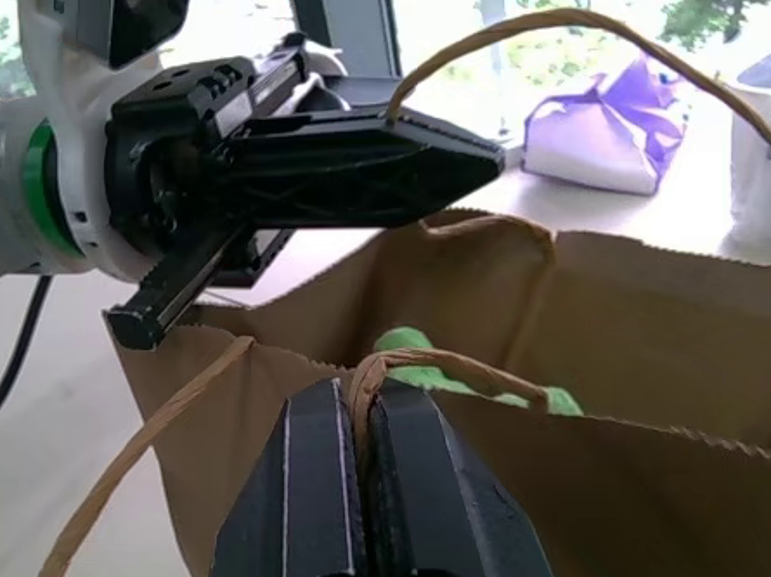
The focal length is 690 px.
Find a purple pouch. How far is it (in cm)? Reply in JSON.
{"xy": [612, 137], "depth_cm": 47.2}
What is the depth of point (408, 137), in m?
0.16
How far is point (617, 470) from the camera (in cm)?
11.2
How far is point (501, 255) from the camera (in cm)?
23.0
